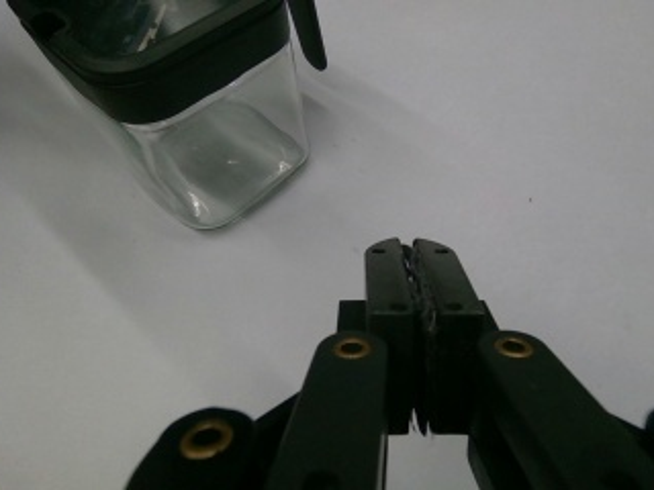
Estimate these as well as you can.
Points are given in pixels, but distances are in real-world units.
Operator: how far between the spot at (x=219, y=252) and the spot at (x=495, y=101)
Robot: 6.5 inches
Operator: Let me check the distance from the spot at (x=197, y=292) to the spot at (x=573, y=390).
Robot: 6.2 inches
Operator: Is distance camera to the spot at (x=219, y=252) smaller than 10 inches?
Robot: yes
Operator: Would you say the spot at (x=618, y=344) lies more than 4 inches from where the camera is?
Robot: yes
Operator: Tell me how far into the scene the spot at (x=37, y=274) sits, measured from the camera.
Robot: 8.0 inches
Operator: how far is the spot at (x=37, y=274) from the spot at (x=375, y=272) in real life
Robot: 6.8 inches
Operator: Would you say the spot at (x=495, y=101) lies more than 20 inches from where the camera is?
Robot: no
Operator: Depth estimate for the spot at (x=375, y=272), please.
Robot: 3.6 inches
